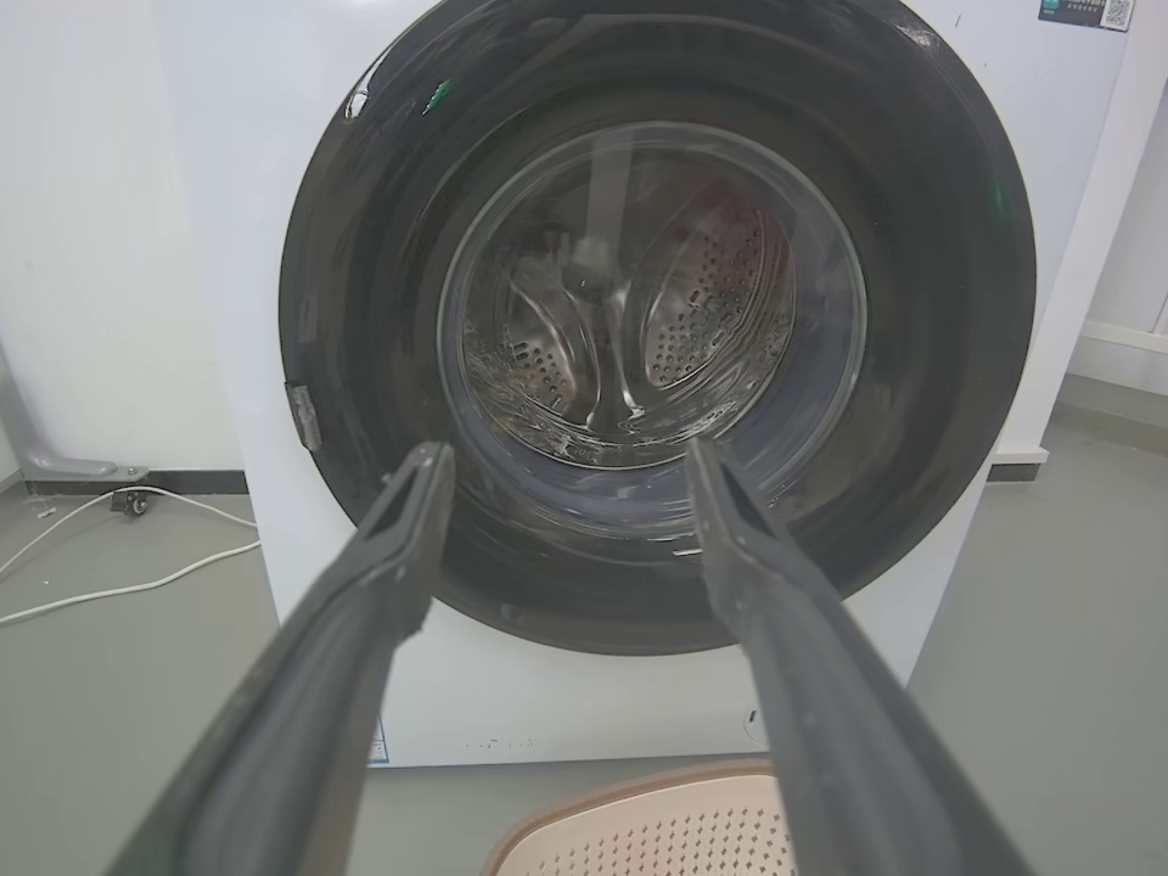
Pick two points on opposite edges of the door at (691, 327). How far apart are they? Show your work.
Physical size ≈ 48.6 cm
Endpoints: (280, 327), (1031, 327)
Size in pixels = 1031 − 280 = 751 px
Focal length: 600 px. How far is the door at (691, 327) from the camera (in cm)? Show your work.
Distance from the camera = focal length × physical size ÷ size in pixels = 600 × 48.6 ÷ 751 = 38.8 cm
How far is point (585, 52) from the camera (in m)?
0.327
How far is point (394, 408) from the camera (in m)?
0.425
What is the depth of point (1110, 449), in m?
1.370
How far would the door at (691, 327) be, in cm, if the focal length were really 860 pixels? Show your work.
Distance from the camera = focal length × physical size ÷ size in pixels = 860 × 48.6 ÷ 751 = 55.7 cm
